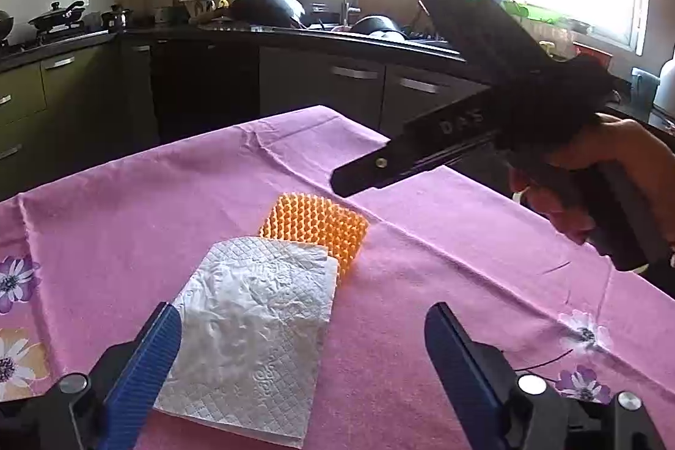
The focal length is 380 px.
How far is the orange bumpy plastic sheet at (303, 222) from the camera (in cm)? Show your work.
Physical size ≈ 7.2 cm
Edge pixels: (274, 205), (357, 253)
Apparent size = √((357 - 274)² + (253 - 205)²) = 96 px
Distance = focal length × physical size / apparent size = 380 × 7.2 / 96 = 28.5 cm
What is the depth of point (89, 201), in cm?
31.3
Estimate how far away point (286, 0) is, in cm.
110.8
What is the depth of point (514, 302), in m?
0.236
